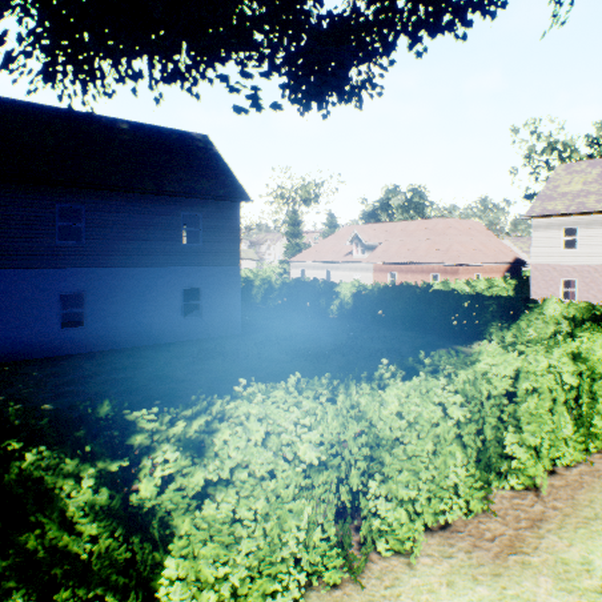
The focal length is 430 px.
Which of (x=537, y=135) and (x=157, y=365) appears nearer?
(x=157, y=365)

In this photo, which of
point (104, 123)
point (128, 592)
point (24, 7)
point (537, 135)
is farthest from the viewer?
point (537, 135)

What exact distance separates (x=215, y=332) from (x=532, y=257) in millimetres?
23122

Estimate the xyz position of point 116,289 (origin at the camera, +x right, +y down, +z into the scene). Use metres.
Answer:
(-7.90, -0.55, 18.76)

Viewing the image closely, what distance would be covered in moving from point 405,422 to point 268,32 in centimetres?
729

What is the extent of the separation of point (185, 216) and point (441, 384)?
2396 cm

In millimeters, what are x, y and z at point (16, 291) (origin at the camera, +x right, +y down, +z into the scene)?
(-10758, -446, 16738)

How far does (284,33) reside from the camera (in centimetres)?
795

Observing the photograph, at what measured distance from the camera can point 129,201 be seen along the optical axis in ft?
61.3

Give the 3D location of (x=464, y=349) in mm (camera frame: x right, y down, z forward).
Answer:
(7081, 2052, 18283)

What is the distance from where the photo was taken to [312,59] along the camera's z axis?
7.92 meters

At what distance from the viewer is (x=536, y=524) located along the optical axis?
21.3ft

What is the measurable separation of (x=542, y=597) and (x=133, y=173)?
19828 mm

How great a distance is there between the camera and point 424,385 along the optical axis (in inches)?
235

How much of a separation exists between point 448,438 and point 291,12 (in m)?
7.49

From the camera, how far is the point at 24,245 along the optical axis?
1672 cm

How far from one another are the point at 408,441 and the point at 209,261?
1675 centimetres

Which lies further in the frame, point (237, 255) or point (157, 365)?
point (237, 255)

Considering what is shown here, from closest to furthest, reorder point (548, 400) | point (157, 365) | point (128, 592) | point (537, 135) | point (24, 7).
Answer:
1. point (128, 592)
2. point (548, 400)
3. point (24, 7)
4. point (157, 365)
5. point (537, 135)

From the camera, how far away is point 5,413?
37.5 ft

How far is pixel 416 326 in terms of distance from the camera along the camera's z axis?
79.4ft

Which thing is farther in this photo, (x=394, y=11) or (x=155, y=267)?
(x=155, y=267)

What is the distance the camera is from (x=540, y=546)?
5.99 m
